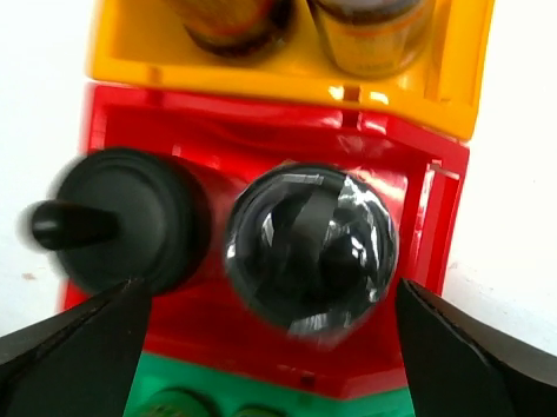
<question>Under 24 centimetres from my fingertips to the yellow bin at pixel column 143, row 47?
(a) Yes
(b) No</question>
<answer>a</answer>
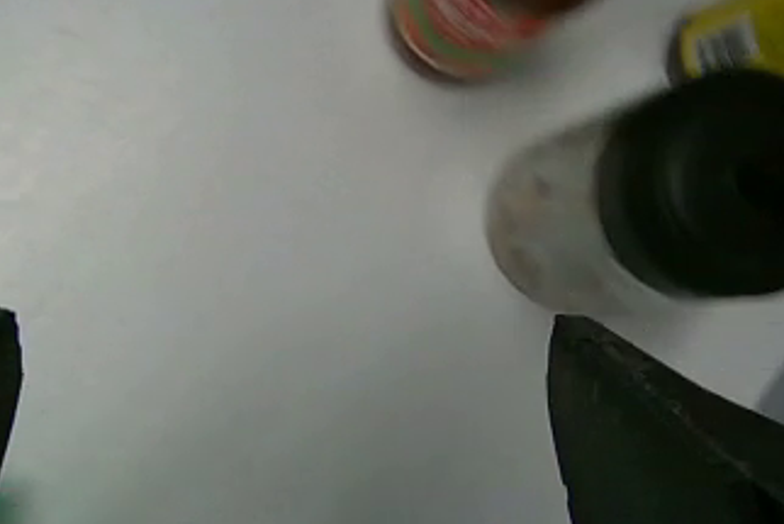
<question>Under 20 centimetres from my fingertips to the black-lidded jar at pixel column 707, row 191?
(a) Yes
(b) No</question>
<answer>a</answer>
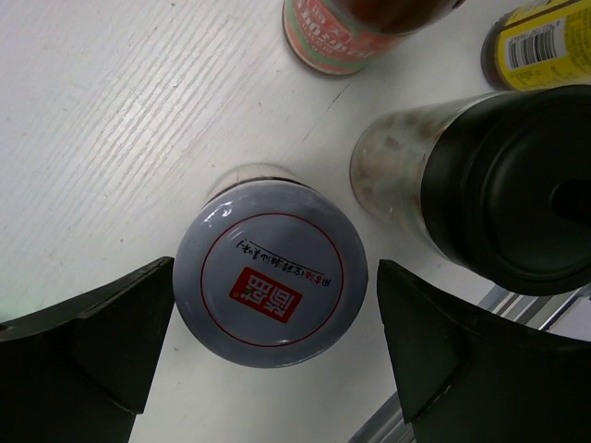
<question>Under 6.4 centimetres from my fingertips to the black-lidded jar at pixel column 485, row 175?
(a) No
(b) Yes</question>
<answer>a</answer>
